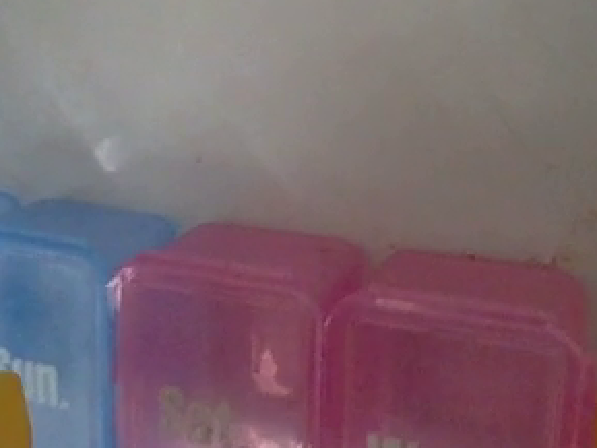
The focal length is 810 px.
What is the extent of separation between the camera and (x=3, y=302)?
108 millimetres

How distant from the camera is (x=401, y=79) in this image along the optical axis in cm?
10.4

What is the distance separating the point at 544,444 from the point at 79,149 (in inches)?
3.09

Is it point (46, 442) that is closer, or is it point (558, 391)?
point (558, 391)

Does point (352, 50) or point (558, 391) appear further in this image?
point (352, 50)

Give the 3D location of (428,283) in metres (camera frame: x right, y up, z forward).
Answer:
(0.015, -0.007, 0.095)

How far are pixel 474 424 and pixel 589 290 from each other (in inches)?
1.08

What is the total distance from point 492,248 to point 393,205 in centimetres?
1.4

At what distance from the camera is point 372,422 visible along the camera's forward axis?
92mm

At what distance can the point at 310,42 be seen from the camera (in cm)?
10.7

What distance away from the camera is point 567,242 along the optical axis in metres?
0.10

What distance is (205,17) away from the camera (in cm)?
11.2

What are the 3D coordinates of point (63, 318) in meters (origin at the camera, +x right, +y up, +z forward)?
(-0.030, -0.012, 0.104)

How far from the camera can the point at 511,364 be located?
85 millimetres

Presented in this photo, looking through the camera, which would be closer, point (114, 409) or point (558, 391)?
point (558, 391)

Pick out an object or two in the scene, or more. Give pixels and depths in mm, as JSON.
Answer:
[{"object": "containers", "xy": [230, 339], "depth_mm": 96}]

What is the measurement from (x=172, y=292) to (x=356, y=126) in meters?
0.03

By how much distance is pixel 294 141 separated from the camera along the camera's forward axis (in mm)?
112
